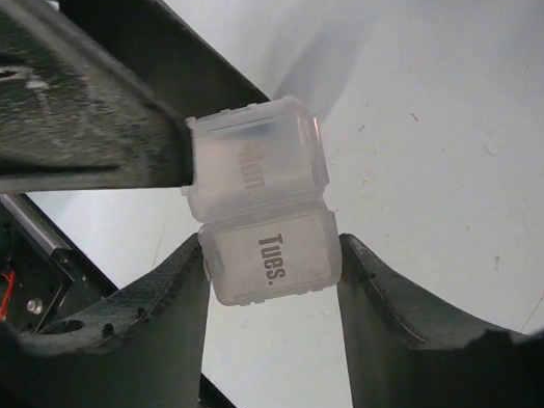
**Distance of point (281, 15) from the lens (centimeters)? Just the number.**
37.4

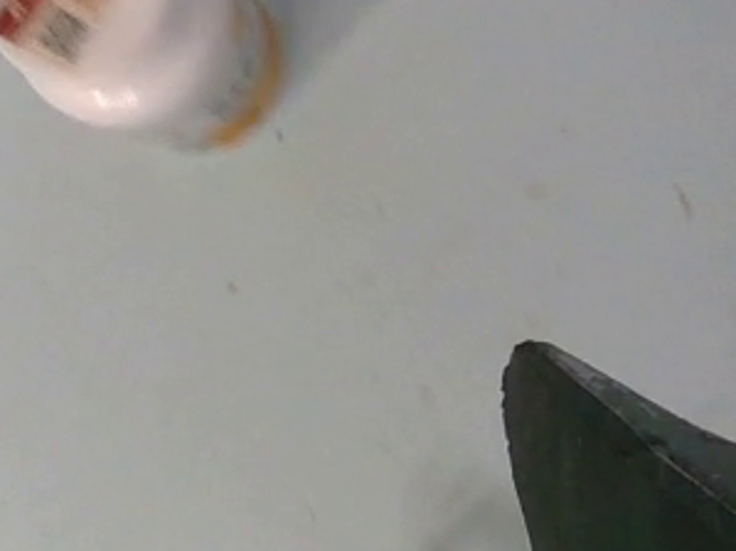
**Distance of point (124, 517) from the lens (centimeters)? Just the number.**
30.6

